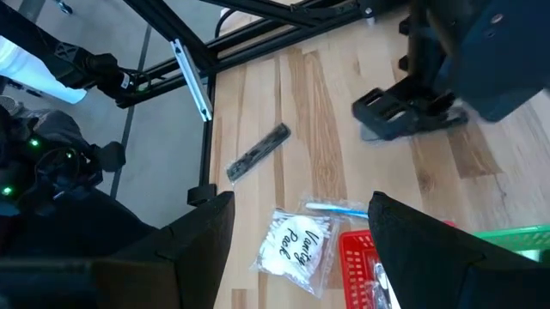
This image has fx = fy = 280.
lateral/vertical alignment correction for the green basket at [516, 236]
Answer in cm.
20.1 cm right, 9.6 cm down
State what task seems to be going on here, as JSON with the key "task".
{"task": "sorting or packing small bagged items using the baskets on the table"}
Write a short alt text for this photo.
Robot workspace with bagged items on a wooden table
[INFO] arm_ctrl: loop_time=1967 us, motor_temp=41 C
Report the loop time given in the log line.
The loop time is 1967 us.
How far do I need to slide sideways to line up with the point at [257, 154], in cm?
4.0 cm left
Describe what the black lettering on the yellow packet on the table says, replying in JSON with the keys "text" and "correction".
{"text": "Variety Pack", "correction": "The packet is white, not yellow."}
